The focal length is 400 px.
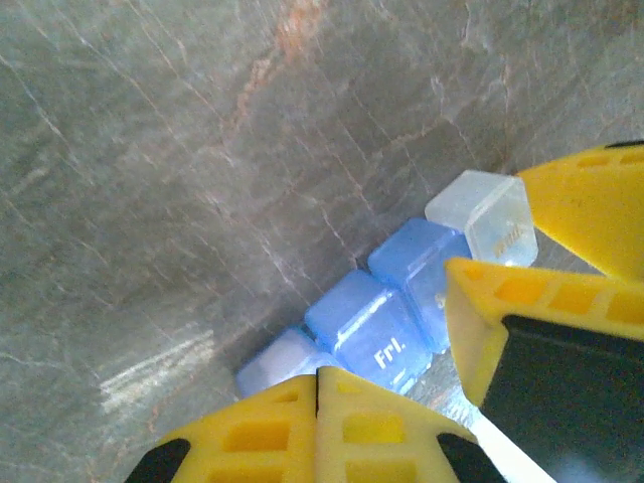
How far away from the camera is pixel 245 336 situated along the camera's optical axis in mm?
123

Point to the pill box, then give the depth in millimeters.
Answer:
(362,321), 115 millimeters

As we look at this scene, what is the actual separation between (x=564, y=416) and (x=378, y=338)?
49 millimetres

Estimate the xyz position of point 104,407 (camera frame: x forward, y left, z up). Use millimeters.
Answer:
(108, 59, -45)

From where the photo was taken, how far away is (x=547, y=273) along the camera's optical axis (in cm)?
10.0

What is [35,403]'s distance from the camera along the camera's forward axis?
9.9cm

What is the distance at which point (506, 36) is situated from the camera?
13.9 cm

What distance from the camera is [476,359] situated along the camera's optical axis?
0.102 metres

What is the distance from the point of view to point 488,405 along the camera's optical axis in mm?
106

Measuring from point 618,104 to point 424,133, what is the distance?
0.123 m

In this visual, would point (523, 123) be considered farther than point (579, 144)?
No

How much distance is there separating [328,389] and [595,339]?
0.054 meters

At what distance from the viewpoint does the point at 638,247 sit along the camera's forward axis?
142mm

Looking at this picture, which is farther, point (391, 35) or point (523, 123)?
point (523, 123)

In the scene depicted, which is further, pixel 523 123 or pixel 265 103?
pixel 523 123

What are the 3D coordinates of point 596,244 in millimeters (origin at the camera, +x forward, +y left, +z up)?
(151, -108, -1)

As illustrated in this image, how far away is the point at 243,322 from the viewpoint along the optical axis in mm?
122

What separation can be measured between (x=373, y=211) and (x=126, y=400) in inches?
3.71
